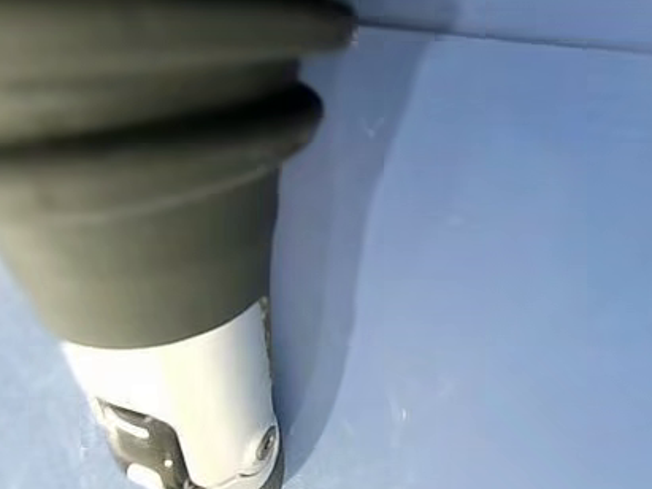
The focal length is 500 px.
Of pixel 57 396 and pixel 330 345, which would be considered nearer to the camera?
pixel 330 345

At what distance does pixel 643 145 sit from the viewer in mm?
167

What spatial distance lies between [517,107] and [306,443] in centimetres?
13.2

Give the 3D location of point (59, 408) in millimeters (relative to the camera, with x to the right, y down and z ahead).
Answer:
(-96, 59, 189)

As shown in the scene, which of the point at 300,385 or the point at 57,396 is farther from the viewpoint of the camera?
the point at 57,396

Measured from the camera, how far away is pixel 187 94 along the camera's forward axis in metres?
0.108

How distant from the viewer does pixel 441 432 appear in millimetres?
170

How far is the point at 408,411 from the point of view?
0.167m

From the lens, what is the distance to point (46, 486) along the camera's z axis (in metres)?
0.185

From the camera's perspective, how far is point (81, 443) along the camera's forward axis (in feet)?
0.603

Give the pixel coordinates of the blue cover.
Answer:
(590, 316)

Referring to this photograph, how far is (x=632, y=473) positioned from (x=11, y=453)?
224 mm

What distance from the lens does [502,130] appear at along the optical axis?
165 mm

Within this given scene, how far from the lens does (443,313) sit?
0.170m

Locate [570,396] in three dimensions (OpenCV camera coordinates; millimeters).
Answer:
(88, 55, 176)

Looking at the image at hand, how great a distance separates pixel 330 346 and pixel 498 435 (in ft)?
0.225

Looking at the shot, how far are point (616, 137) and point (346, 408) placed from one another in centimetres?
13.0
